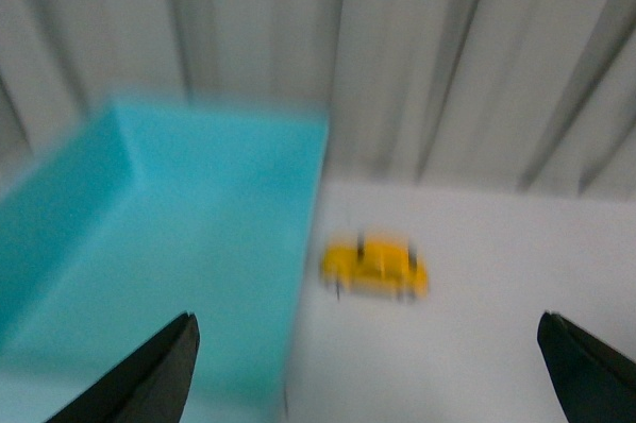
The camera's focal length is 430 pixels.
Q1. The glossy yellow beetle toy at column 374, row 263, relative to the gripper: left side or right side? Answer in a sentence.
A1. In this image, the glossy yellow beetle toy at column 374, row 263 sits on the gripper's right.

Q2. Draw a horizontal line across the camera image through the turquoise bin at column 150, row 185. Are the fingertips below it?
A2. Yes.

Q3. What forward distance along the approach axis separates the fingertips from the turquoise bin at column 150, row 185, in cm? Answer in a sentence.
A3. Ignoring sideways offset, the turquoise bin at column 150, row 185 is ahead of the fingertips along the approach axis by 35.0 cm.

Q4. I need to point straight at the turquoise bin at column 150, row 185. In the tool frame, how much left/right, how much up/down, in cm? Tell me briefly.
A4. Go 20.0 cm to the left and 12.5 cm down.

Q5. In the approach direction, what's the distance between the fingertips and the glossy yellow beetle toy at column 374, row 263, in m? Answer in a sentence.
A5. The glossy yellow beetle toy at column 374, row 263 lies ahead of the gripper tips, along the gripper axis, by 0.248 m.

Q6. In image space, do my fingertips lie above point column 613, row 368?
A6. Yes.

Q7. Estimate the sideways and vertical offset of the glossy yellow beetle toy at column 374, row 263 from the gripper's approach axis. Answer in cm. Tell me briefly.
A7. Move 3.9 cm to the right and 15.8 cm down.

